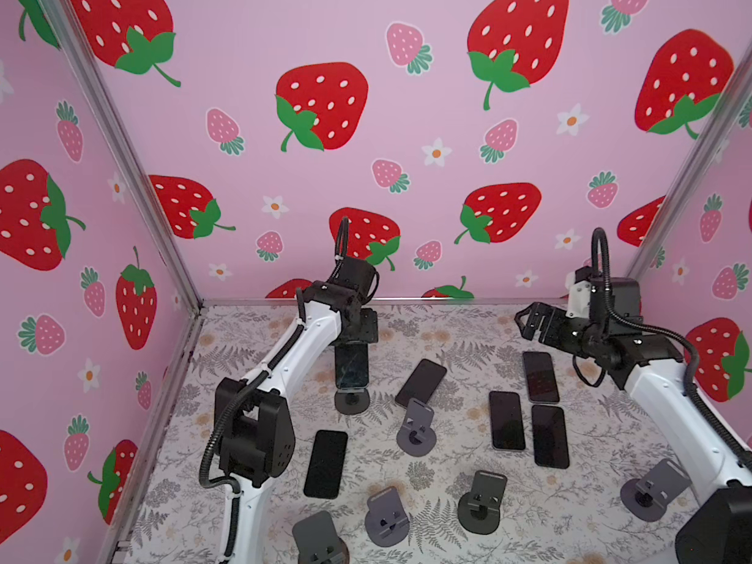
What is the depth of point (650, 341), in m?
0.595
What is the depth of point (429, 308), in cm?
123.2
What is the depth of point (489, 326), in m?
1.187
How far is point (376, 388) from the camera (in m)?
1.055
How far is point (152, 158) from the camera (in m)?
0.965
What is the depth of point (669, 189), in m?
1.016
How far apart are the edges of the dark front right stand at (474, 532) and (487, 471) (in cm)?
14.5
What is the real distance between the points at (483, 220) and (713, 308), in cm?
51.9
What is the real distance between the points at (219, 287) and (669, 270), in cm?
114.4
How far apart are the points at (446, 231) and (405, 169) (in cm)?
19.2
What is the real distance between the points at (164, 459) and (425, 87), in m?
0.916
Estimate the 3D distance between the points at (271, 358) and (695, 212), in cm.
96.6
